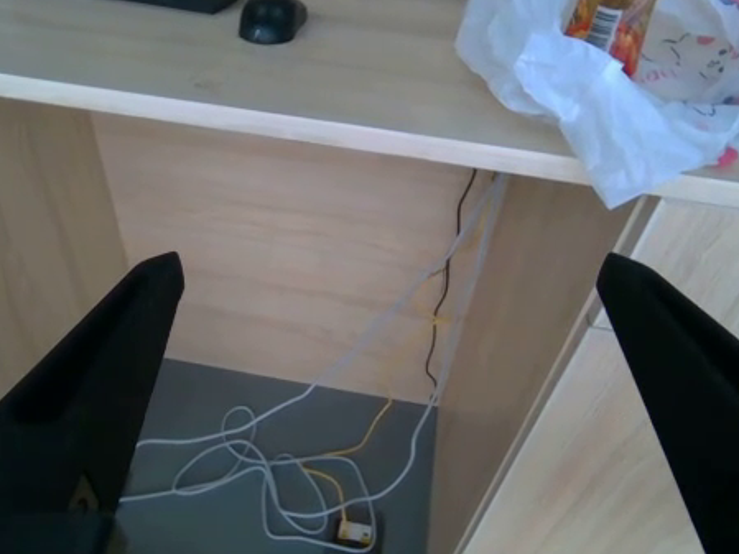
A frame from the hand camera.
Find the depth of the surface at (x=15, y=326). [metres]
About 0.880 metres from the camera.
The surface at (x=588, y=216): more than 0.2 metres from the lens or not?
Yes.
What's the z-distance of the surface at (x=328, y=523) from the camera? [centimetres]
Depth: 112.6 centimetres.
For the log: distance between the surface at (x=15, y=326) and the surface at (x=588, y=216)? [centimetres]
~87.7 centimetres
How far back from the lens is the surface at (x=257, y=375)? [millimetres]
It's roughly 1354 millimetres from the lens.
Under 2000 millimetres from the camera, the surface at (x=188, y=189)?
Yes.
